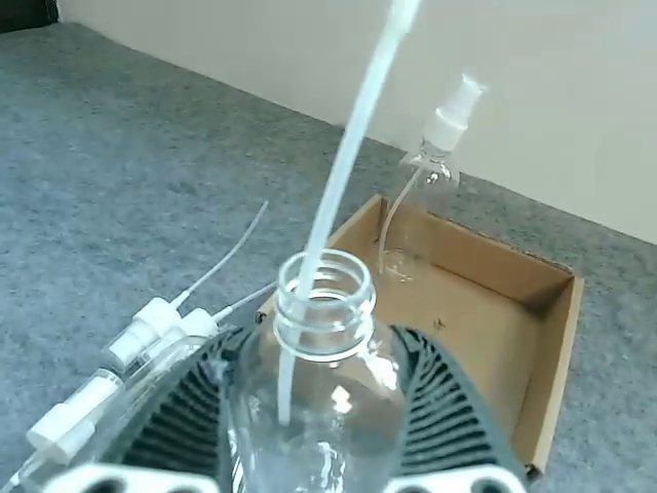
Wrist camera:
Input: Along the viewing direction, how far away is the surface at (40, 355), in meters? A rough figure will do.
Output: 0.25
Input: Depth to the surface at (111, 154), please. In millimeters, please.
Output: 406
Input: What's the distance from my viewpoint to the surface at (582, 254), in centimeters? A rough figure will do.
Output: 39
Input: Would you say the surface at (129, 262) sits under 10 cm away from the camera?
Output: No
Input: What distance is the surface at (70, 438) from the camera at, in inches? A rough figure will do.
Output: 8
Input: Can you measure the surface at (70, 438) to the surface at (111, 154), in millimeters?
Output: 271
